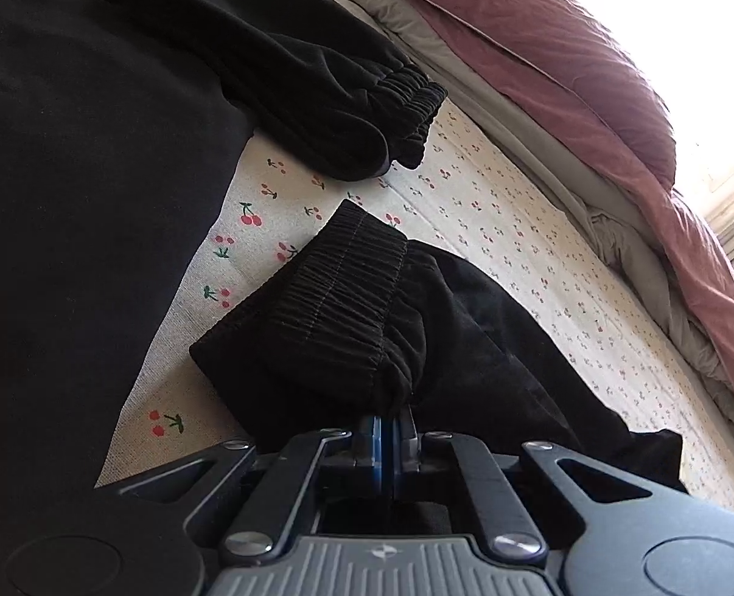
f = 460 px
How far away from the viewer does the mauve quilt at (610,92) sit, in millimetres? approx. 643 millimetres
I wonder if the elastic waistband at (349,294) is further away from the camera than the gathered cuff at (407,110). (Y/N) N
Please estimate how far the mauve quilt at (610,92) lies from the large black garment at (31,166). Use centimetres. approx. 80.6 centimetres
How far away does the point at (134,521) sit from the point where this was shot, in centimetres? approx. 6.0 centimetres
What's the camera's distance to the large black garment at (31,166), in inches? approx. 5.2 inches
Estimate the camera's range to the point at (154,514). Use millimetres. approx. 63 millimetres
